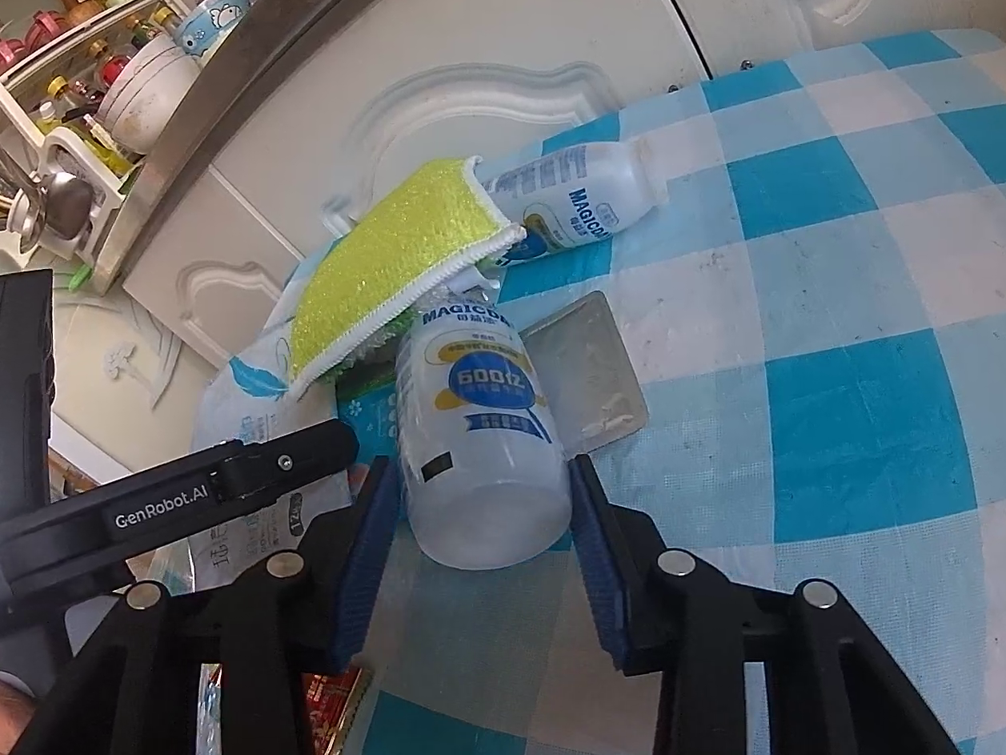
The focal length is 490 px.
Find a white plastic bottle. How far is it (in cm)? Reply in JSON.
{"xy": [482, 460], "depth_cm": 10.1}
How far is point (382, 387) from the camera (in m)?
0.20
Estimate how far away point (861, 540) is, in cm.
8.4
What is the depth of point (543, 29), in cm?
25.9
